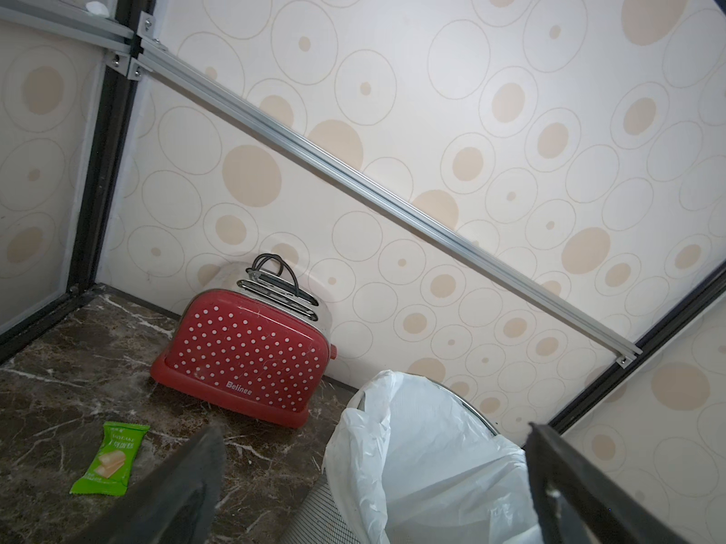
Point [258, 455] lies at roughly 20.3 in from the camera.
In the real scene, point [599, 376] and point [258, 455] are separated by 34.4 in, point to point.
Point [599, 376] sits 31.8 in from the camera.
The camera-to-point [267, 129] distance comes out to 20.3 in.
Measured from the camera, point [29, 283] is 20.7 in away.
